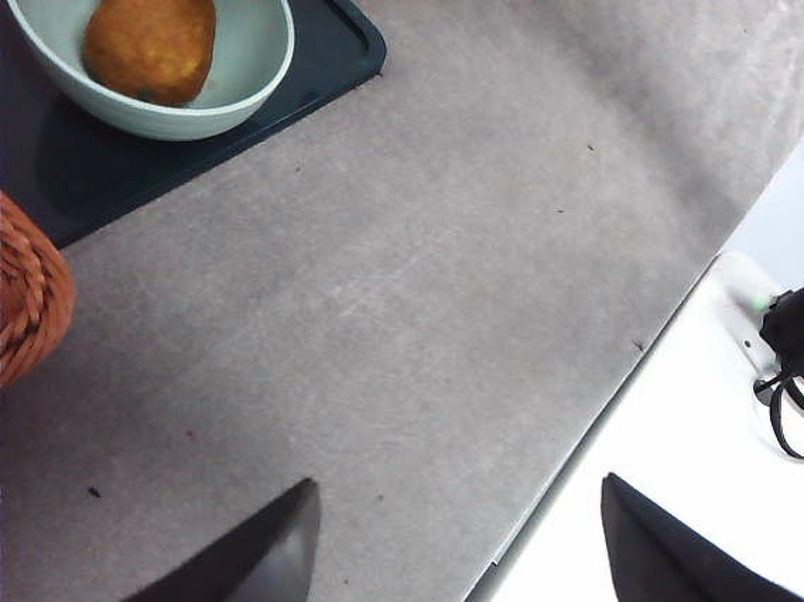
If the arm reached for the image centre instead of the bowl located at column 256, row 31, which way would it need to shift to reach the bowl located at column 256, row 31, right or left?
Left
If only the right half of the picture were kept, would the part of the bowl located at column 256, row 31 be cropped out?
Yes
